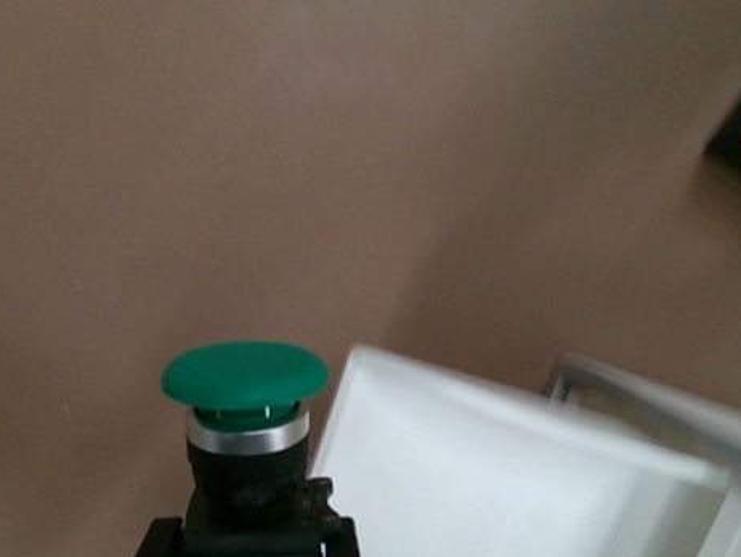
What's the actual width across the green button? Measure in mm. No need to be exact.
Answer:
37 millimetres wide.
